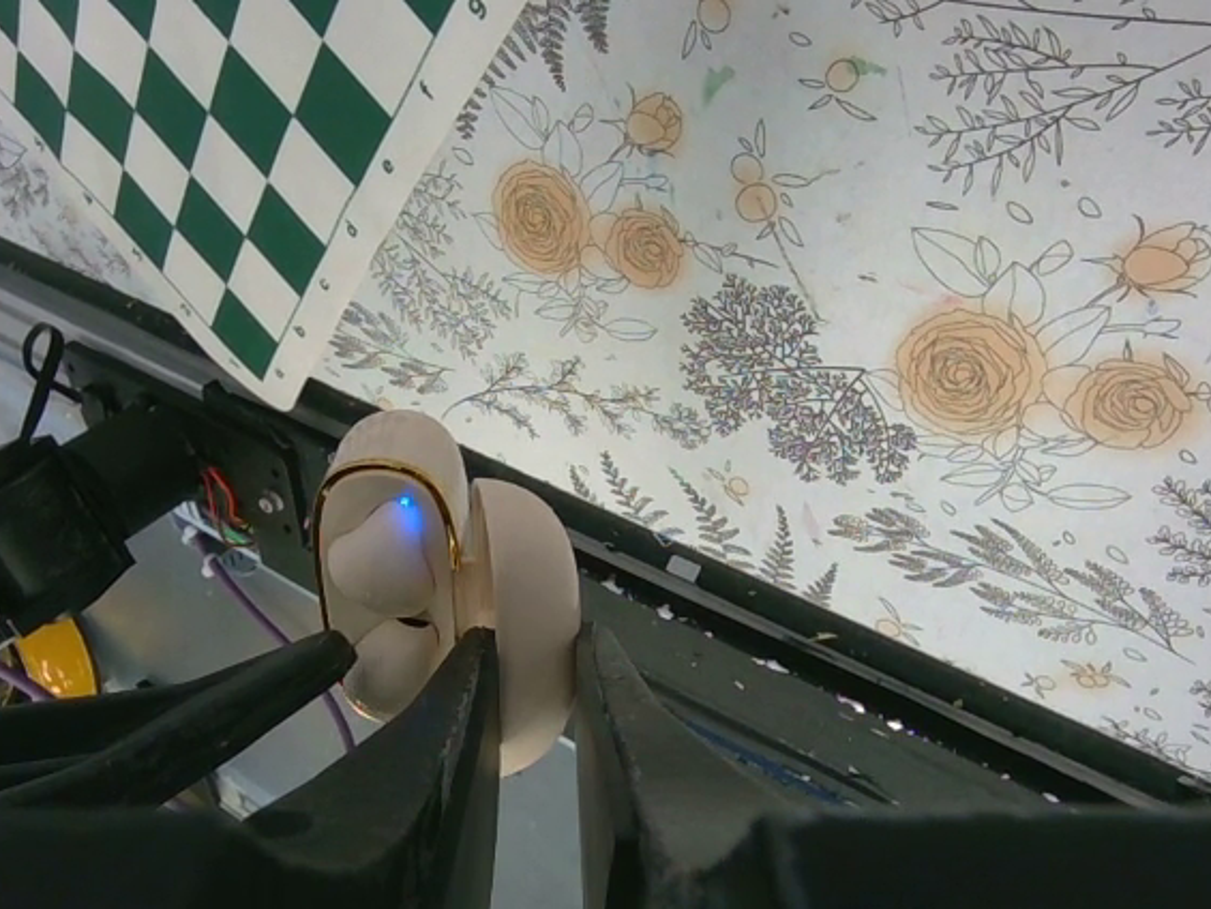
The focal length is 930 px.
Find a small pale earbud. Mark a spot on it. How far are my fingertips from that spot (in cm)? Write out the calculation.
Where the fingertips would meet: pixel (537, 639), depth ≈ 14.9 cm
Small pale earbud: pixel (378, 569), depth ≈ 14.3 cm
Forward = object depth - fingertip depth = 14.3 - 14.9 = -0.6 cm
Right of the fingertips ≈ -2.5 cm
Down from the fingertips ≈ -1.1 cm
Distance = √(forward² + right² + down²) = √((-0.6)² + (-2.5)² + (-1.1)²) = 2.8 cm
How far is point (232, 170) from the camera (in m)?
0.394
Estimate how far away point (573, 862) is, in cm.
55.6
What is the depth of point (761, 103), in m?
0.255
